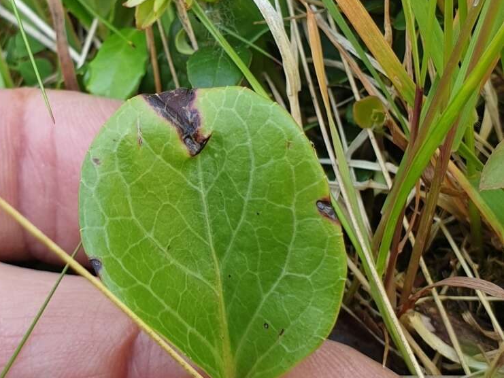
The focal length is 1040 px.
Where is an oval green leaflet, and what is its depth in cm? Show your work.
Location: (216, 230)
Edge pixels: (138, 96), (291, 366)
Apparent span = √((291 - 138)² + (366 - 96)²) = 310 px
Real span ≈ 3.2 cm
Distance from the camera = focal length · real span / apparent span = 1040 · 3.2 / 310 = 10.7 cm
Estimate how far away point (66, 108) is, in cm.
14.3
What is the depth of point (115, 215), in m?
0.107
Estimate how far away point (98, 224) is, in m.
0.107
